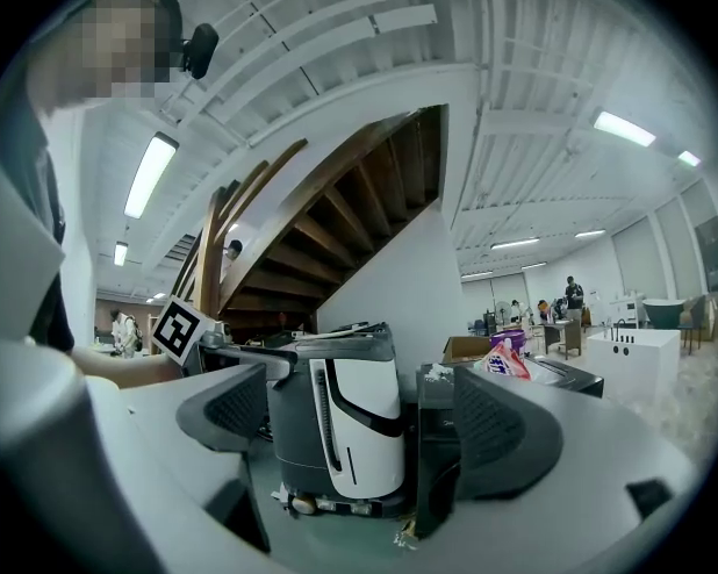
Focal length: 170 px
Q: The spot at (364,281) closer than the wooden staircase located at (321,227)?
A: no
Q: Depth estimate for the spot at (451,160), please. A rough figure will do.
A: 4 ft
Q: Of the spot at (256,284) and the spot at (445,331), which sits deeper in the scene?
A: the spot at (445,331)
